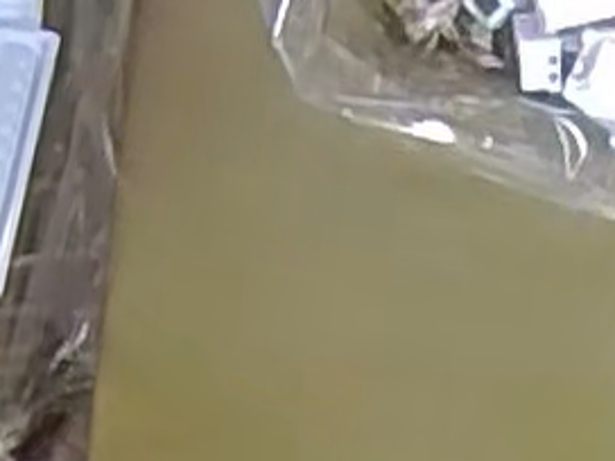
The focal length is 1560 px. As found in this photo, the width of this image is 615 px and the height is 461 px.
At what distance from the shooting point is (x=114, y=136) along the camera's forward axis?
0.52 m

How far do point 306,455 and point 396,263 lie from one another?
0.07 metres

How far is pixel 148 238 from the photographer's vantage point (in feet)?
1.53

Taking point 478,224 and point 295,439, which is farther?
point 478,224

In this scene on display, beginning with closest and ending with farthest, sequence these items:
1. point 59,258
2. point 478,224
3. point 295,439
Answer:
1. point 295,439
2. point 478,224
3. point 59,258

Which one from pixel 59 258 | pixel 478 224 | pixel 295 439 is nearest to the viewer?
pixel 295 439

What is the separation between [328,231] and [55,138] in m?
0.12

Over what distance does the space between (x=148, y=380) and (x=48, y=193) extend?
0.12 metres

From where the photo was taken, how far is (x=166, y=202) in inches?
18.81

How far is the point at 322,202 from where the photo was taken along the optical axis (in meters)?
0.47

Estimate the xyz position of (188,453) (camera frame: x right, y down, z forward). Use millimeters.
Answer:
(-30, 56, 401)

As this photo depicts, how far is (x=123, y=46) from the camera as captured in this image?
0.54 meters

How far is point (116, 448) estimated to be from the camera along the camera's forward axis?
0.40m

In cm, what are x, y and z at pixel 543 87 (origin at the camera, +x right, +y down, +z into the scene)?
(7.5, -4.5, 49.1)

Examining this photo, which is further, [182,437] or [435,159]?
[435,159]

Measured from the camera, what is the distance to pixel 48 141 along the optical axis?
0.53m

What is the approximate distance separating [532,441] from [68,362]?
0.496 ft

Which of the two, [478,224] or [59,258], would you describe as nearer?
[478,224]

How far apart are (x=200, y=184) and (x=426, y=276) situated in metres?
0.08

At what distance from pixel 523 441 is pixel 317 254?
3.49 inches

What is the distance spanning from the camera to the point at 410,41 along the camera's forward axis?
505 millimetres

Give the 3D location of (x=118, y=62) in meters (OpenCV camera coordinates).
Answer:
(-0.065, -0.058, 0.540)

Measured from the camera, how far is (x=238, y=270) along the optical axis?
0.45m
